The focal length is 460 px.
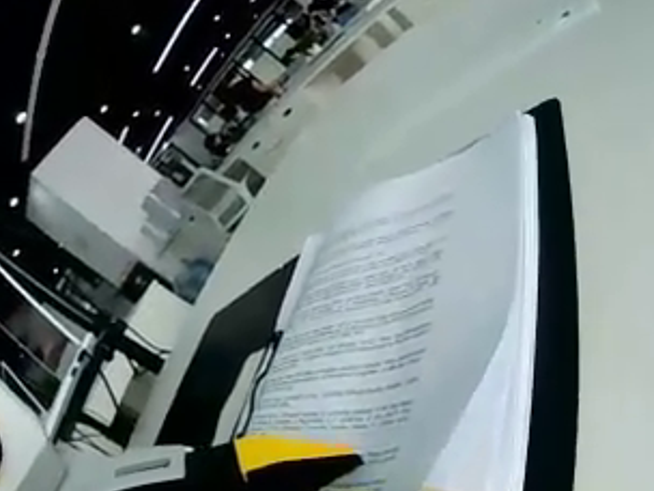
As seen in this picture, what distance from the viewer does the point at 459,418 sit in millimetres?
138

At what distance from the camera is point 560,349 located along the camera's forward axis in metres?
0.132

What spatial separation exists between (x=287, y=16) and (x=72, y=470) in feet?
19.519

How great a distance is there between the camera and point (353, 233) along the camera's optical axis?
1.013 feet

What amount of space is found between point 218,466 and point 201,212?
11.814 feet

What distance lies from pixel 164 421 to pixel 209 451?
0.377 meters

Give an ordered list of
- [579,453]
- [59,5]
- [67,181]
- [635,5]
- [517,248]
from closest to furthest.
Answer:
[579,453] → [517,248] → [635,5] → [59,5] → [67,181]

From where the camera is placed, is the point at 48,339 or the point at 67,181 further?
the point at 67,181

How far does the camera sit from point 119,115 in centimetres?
523.8

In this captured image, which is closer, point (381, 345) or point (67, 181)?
point (381, 345)

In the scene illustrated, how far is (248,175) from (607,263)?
332.9 cm

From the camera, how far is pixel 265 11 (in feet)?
17.486

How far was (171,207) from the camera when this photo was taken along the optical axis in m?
3.760

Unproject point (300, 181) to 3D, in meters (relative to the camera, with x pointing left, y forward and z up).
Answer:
(0.041, 0.681, 0.096)

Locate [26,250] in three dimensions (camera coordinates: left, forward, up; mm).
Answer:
(3550, 4501, 49)

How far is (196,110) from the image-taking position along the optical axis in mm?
5322

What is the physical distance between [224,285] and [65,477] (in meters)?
0.501

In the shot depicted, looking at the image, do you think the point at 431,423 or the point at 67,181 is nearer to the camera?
the point at 431,423

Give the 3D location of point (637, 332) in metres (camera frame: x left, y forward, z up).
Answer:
(-0.093, 0.112, -0.024)

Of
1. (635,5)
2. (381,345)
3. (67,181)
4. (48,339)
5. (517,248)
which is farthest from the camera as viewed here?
(67,181)

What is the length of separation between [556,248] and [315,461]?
0.417 ft

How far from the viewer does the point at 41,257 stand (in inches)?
181.66

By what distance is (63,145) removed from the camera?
427.9 centimetres
